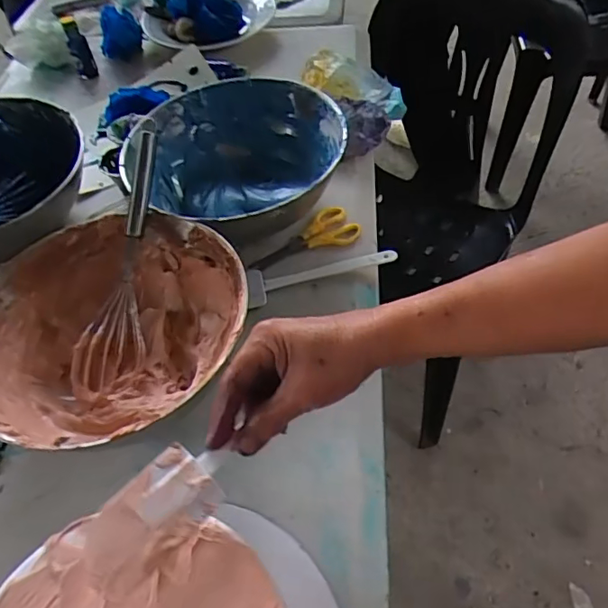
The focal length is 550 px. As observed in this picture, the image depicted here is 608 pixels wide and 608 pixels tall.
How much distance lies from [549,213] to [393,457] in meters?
0.982

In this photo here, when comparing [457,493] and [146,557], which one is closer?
[146,557]

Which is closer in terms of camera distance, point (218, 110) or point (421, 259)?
point (218, 110)

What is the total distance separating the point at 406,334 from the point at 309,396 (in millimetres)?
73

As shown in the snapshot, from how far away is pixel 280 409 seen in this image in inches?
13.86

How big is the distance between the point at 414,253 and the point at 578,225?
0.940m

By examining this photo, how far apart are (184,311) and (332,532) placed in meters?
0.255

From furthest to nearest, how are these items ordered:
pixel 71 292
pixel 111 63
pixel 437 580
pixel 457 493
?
pixel 457 493, pixel 437 580, pixel 111 63, pixel 71 292

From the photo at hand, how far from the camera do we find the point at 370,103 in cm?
72.3

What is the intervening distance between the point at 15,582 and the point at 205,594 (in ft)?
0.415

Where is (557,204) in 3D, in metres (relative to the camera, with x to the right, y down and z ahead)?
(0.787, -0.309, 1.696)

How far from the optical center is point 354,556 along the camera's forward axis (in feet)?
1.363

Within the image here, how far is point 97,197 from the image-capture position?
701 mm

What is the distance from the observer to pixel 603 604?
101.6 centimetres

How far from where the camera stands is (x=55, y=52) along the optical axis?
871mm

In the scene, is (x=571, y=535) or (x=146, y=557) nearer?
(x=146, y=557)

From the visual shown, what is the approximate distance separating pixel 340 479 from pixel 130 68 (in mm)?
768

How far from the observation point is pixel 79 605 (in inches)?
13.28

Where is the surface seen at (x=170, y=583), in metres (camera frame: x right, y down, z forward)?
(-0.082, 0.172, 0.337)

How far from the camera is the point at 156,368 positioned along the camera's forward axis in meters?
0.504

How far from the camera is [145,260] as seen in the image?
1.829ft

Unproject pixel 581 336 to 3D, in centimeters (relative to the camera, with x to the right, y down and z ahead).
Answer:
(17.0, 2.0, 33.6)

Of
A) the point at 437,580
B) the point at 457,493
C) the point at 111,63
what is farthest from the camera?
the point at 457,493
